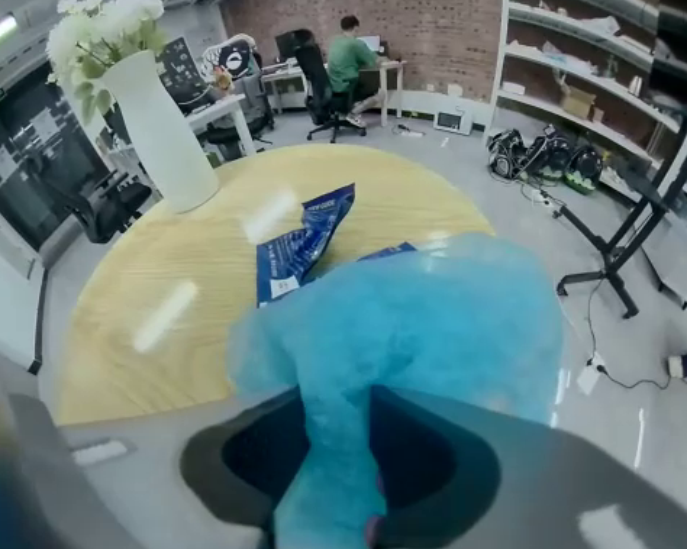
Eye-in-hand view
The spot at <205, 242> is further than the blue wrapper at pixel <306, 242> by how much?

Approximately 6.1 centimeters

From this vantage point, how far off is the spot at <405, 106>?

Approximately 253.2 centimeters

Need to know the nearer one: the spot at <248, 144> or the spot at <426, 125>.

The spot at <248, 144>

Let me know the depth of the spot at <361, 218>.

Approximately 23.2 centimeters

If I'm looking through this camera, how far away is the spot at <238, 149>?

Approximately 229.2 centimeters

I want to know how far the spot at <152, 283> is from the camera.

Approximately 22.0 centimeters

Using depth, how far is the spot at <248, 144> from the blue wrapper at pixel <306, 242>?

Approximately 148.2 centimeters

